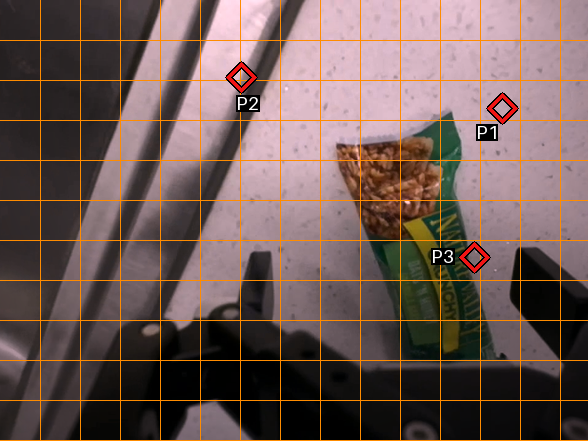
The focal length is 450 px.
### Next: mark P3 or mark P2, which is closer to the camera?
Mark P2

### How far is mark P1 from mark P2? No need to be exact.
Approx. 112 millimetres

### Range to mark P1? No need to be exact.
Approx. 190 millimetres

